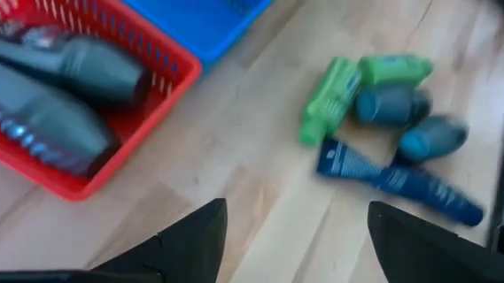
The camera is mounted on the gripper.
### How far the fingers are from the blue tube in millimeters?
I'd put it at 195 mm.

### How far the fingers are from the dark grey oblong bottle near (42, 118) in millimeters?
I'd put it at 153 mm.

### How far the fingers are from the red tray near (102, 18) in millimeters?
I'd put it at 191 mm.

